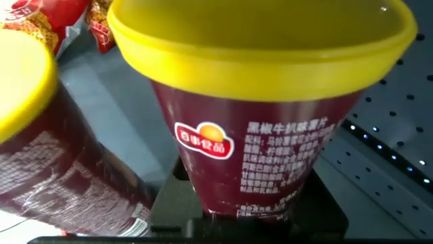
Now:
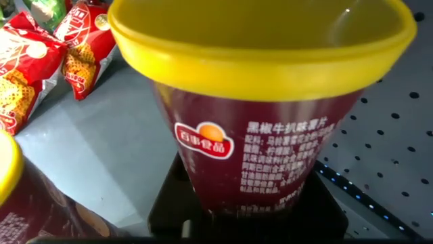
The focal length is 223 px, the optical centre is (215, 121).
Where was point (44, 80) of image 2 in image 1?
[68, 27]
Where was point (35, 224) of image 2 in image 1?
[70, 153]
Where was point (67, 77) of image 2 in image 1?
[91, 26]
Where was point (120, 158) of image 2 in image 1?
[145, 114]
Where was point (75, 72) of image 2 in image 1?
[99, 21]
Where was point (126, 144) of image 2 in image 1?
[152, 99]
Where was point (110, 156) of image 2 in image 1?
[135, 110]
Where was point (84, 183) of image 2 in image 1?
[107, 135]
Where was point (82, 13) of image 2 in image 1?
out of view
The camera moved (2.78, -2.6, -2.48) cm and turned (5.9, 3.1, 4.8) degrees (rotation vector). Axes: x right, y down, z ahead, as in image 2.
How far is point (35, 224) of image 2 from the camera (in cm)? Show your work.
Match in image 1: (70, 153)
Lens distortion: small
With the camera's turn undone = (70, 153) rotated by (-5.9, -3.1, -4.8) degrees = (53, 192)
Parallax in y = 192 - 224 = -32 px
Pixels from centre = 192 - 121 = 71 px
Depth = (focal length · move down - pixels from centre · move ahead) / parallax = (223 · (-2.6) - 71 · (-2.48)) / (-32) = (-579.8 - (-176.08)) / (-32) = -403.72 / (-32) = 12.6 cm
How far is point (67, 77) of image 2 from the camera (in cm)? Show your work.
Match in image 1: (91, 26)
Lens distortion: small
With the camera's turn undone = (91, 26) rotated by (-5.9, -3.1, -4.8) degrees = (73, 60)
Parallax in y = 60 - 77 = -17 px
Pixels from centre = 60 - 121 = -61 px
Depth = (focal length · move down - pixels from centre · move ahead) / parallax = (223 · (-2.6) - (-61) · (-2.48)) / (-17) = (-579.8 - 151.28) / (-17) = -731.08 / (-17) = 43.0 cm
